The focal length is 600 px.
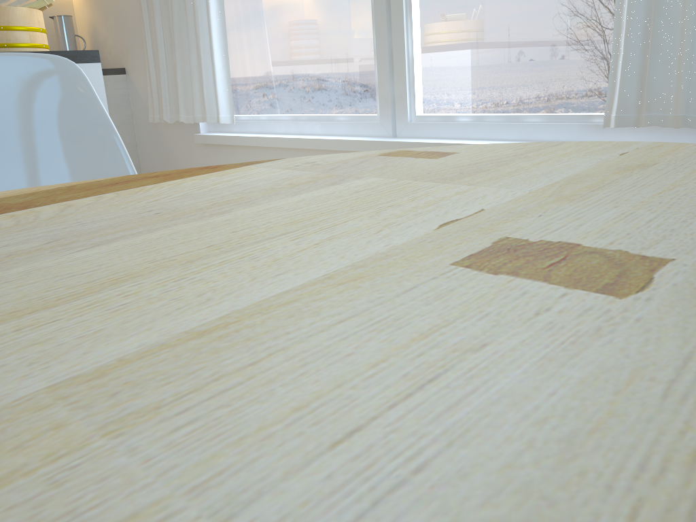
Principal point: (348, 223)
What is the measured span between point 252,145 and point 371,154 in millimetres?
2395

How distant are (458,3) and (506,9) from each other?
201 millimetres

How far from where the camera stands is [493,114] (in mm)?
2272

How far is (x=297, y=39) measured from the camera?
288cm

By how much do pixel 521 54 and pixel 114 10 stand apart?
275 centimetres

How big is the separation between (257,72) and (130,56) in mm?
1138

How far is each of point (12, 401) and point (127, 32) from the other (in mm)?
3948

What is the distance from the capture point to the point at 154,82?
11.5 feet

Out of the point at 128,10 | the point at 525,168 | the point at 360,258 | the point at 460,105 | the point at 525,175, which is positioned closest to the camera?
the point at 360,258

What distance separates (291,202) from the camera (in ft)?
1.63

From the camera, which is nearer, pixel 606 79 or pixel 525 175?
pixel 525 175

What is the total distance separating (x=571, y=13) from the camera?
200cm

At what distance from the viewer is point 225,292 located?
298mm

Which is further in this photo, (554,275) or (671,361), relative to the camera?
(554,275)

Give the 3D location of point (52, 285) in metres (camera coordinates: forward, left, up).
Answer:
(0.33, 0.16, -0.03)

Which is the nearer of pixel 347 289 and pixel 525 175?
pixel 347 289

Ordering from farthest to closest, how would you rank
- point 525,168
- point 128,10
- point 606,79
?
point 128,10 → point 606,79 → point 525,168

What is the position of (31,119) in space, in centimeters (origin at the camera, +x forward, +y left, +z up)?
(107, 56, 18)

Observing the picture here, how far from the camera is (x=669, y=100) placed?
167 cm

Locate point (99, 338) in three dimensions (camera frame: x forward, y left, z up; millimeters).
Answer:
(254, 105, -49)

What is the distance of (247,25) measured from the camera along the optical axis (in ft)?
10.2

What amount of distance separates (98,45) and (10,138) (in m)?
3.33

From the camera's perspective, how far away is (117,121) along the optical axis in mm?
3855
